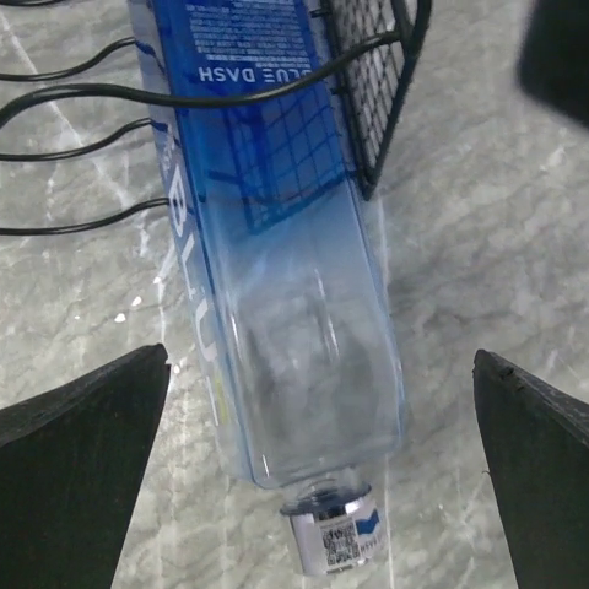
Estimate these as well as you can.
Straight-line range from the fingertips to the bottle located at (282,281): 3.5 centimetres.
